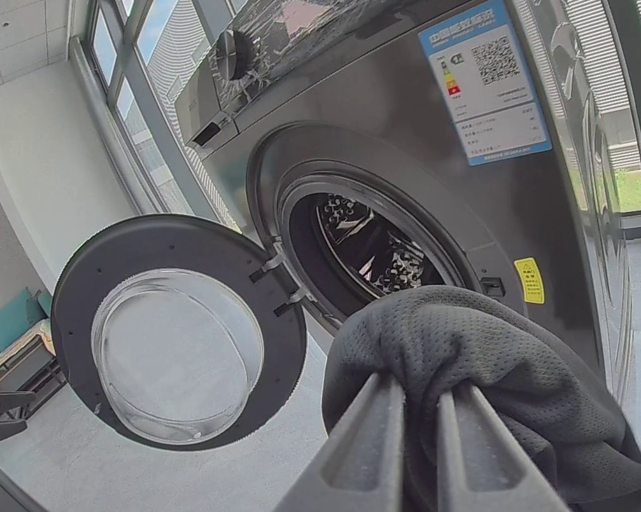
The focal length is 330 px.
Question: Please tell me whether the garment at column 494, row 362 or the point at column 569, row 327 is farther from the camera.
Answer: The point at column 569, row 327.

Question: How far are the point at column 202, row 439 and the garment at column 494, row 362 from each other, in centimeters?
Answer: 59.3 centimeters.

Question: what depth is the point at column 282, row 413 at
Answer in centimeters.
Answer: 101.6 centimeters.

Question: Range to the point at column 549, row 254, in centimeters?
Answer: 22.8 centimeters.

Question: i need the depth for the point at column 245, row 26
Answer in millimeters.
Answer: 313 millimeters.

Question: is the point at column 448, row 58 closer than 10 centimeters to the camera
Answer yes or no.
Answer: No.

